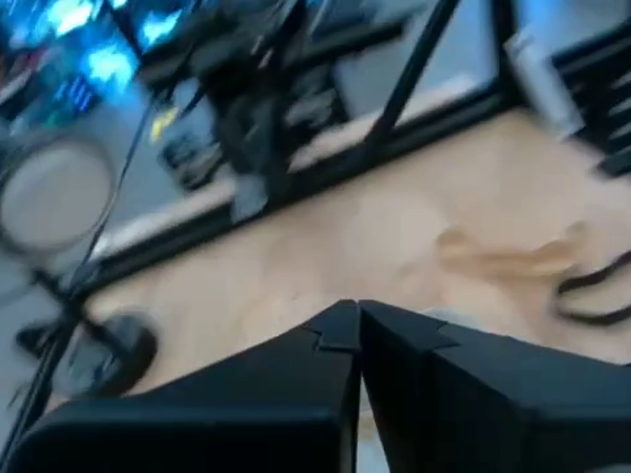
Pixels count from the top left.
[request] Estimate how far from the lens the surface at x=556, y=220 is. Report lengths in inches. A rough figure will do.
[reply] Roughly 17in from the viewpoint.
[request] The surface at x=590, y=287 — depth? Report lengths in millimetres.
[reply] 368mm.
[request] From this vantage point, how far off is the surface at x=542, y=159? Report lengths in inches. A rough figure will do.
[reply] Maybe 20in.
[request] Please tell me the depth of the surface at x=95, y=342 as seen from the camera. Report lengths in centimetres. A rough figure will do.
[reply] It's about 53cm away.
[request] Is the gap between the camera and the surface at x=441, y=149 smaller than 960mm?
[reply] yes
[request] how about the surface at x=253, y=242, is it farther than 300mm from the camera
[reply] yes
